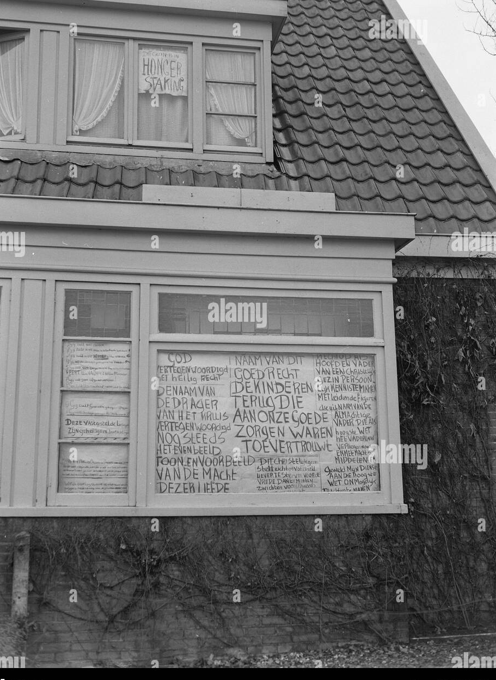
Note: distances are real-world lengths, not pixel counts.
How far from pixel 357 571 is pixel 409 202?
393 centimetres

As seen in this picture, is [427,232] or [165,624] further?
[427,232]

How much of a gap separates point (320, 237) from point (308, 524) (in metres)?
2.75

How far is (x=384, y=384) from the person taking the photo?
22.5 ft

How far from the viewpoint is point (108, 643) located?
6121 mm

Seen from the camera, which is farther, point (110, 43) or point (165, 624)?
point (110, 43)

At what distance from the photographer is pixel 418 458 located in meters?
7.13

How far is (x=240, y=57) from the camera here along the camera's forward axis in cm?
802

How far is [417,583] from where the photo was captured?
267 inches

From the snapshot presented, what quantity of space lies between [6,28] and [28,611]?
5.97 metres

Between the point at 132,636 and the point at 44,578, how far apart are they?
3.04ft

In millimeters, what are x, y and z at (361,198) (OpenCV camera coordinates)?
(1204, -1499, 7480)

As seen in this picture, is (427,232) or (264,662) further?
(427,232)

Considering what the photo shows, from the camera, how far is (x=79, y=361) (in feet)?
21.3

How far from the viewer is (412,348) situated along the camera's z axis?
7401 mm

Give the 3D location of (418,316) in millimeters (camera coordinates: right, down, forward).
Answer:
(1810, -254, 7492)

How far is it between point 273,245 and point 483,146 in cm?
335

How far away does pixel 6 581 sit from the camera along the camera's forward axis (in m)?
6.07

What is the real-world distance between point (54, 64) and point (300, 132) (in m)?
2.82

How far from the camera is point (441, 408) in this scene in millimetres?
7325

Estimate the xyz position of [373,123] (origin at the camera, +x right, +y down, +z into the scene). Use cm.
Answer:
(151, -261, 852)
